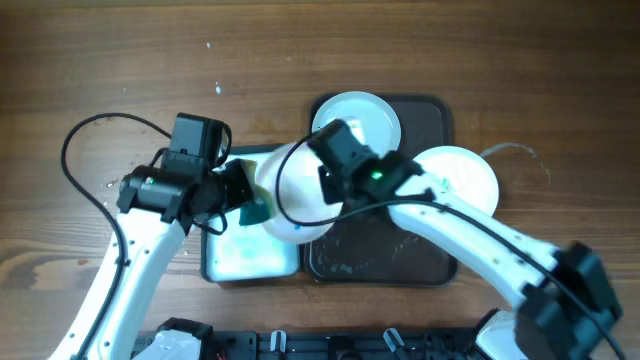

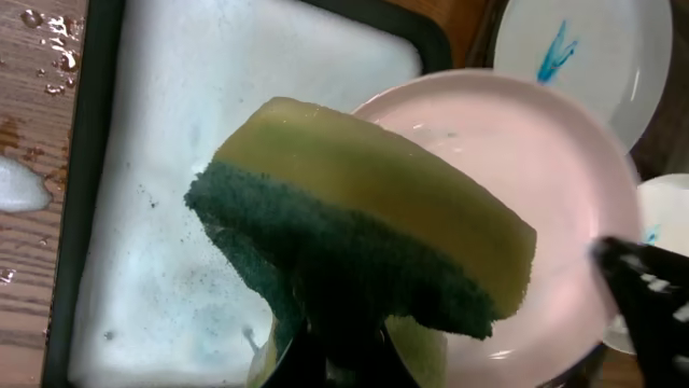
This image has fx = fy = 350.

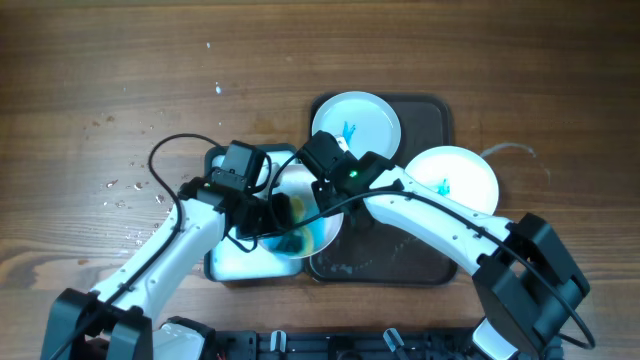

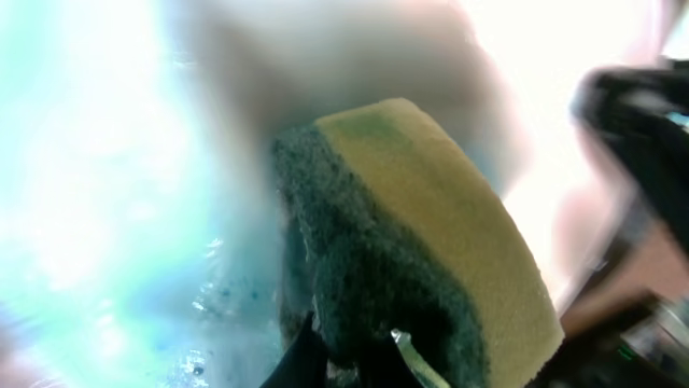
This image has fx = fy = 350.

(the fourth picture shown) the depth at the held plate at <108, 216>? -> 9.9 cm.
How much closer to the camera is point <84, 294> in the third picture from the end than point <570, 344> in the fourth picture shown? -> 13.7 cm.
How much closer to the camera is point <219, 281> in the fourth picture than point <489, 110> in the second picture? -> 4.6 cm.
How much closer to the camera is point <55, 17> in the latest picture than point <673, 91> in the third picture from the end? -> 26.2 cm.
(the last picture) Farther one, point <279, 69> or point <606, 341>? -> Point <606, 341>.
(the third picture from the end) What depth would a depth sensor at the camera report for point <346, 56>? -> 21.7 cm.
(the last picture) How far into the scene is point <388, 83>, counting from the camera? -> 13.3 cm.
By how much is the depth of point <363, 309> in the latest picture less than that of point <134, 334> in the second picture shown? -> 12.2 cm.
